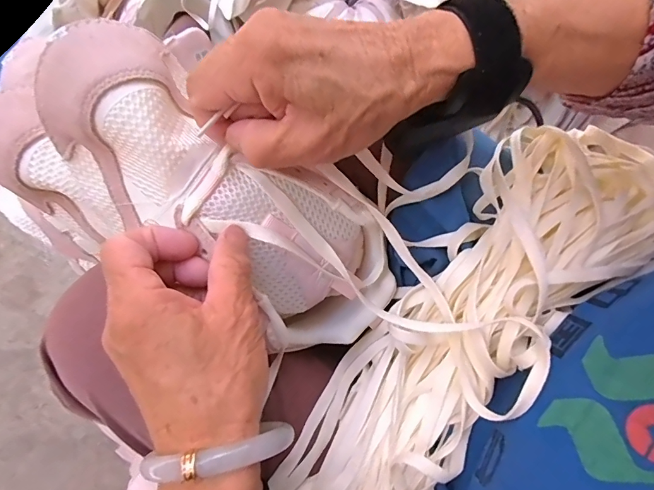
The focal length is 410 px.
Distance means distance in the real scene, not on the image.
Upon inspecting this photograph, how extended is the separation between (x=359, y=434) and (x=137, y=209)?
0.640 feet

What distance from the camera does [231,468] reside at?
160 millimetres

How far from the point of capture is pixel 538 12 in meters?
0.175

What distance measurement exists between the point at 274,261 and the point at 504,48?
0.159m

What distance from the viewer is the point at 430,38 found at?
181 mm

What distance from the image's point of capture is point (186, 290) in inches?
8.92

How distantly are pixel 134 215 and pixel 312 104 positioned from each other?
0.416 ft

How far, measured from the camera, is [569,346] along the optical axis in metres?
0.232

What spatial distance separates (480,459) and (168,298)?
20.0 cm

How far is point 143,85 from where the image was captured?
198mm

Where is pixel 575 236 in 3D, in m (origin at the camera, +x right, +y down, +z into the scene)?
(0.154, -0.005, 0.253)

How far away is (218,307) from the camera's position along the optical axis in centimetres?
18.8

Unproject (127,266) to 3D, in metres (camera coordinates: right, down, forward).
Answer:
(-0.092, 0.010, 0.189)

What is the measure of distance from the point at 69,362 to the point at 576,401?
0.971 feet

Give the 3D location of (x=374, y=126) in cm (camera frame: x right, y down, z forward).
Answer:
(2.2, -5.5, 18.9)

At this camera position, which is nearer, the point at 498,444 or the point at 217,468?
the point at 217,468

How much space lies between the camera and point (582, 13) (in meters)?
0.176

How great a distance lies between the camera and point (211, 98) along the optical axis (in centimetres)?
19.1

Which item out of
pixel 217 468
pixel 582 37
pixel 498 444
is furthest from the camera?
pixel 498 444

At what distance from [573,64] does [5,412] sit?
866mm

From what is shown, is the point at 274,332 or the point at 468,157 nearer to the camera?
the point at 274,332

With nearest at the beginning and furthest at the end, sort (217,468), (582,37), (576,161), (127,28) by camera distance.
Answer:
(217,468)
(582,37)
(127,28)
(576,161)

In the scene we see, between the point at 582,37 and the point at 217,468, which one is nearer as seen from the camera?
the point at 217,468
